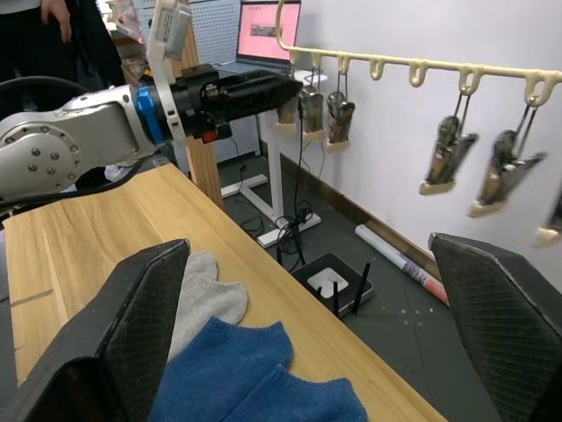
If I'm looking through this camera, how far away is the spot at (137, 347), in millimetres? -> 68
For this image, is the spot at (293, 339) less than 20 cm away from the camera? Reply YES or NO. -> NO.
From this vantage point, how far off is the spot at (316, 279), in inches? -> 44.4
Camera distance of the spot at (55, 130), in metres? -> 0.241
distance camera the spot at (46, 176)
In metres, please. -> 0.247
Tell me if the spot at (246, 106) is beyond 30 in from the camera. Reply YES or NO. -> NO.
